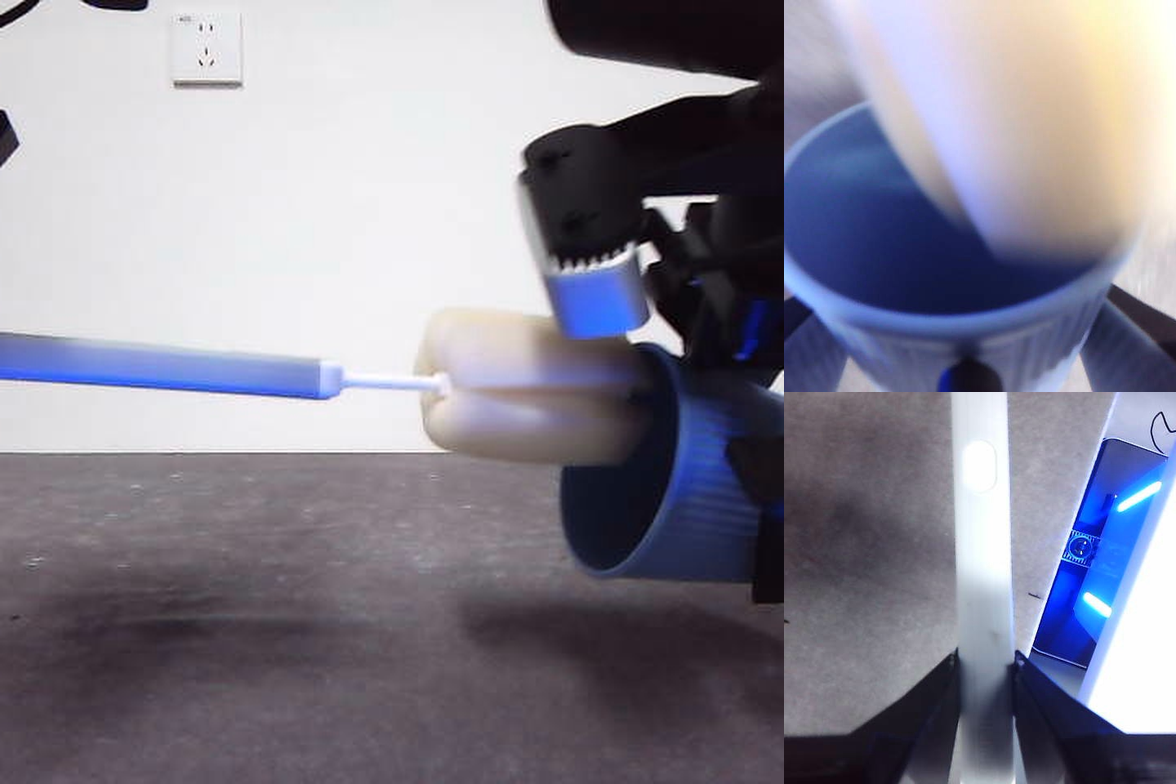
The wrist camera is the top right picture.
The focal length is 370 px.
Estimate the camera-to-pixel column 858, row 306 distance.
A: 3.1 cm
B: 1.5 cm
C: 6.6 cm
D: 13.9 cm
C

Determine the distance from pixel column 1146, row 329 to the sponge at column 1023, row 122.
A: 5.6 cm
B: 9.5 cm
B

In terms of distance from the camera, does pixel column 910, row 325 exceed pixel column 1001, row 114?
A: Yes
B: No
B

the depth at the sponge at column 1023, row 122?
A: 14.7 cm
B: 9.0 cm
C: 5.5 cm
A

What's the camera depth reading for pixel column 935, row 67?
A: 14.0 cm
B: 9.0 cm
A

